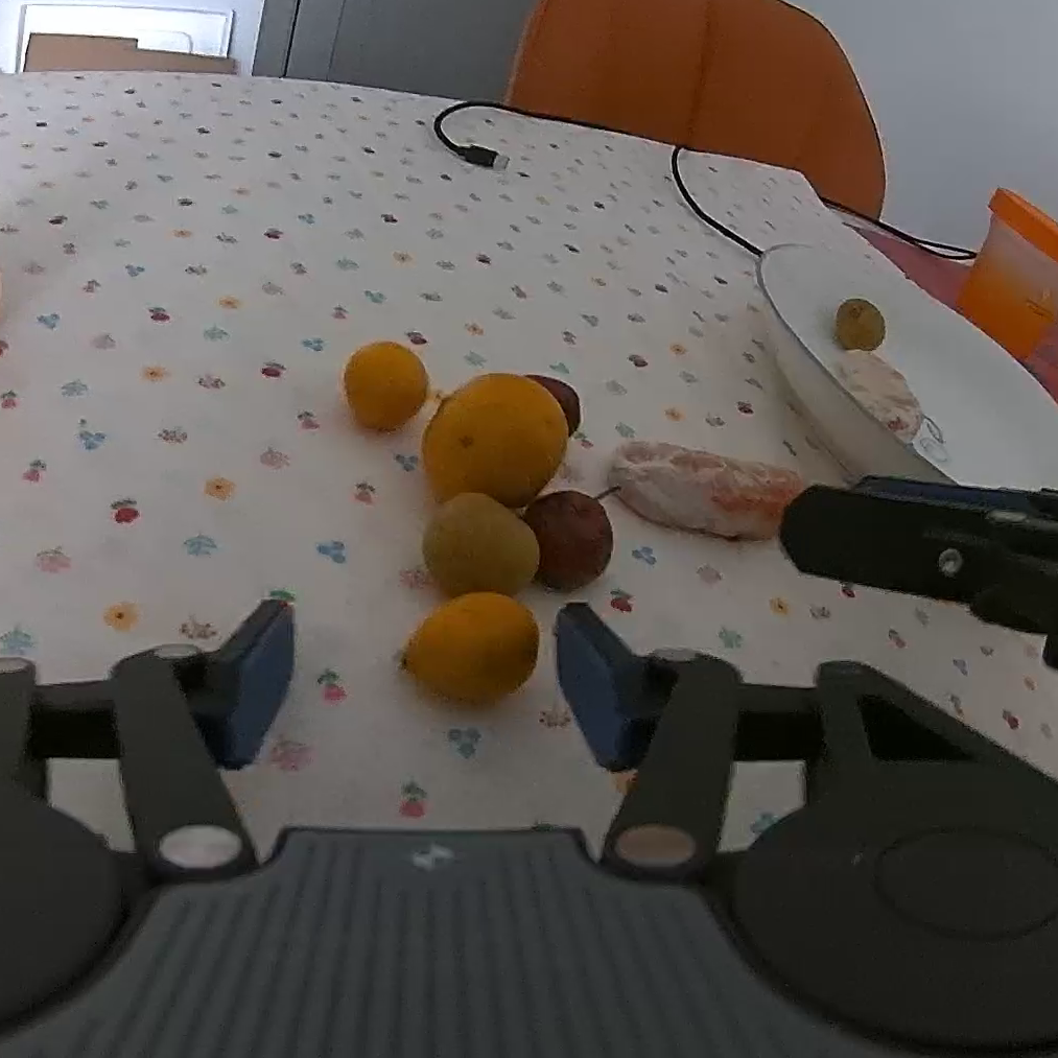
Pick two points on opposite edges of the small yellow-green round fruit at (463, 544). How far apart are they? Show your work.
Real size ~ 2.7 cm
Edge pixels: (423, 544), (537, 544)
Size in pixels = 537 - 423 = 114 px
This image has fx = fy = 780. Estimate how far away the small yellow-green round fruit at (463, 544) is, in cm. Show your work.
Depth = focal length * real size / size in pixels = 780 * 2.7 / 114 = 18.5 cm
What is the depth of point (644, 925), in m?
0.050
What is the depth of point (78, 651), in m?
0.151
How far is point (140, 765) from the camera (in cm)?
7.1
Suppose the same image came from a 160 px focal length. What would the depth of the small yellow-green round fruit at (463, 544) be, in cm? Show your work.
Depth = focal length * real size / size in pixels = 160 * 2.7 / 114 = 3.8 cm
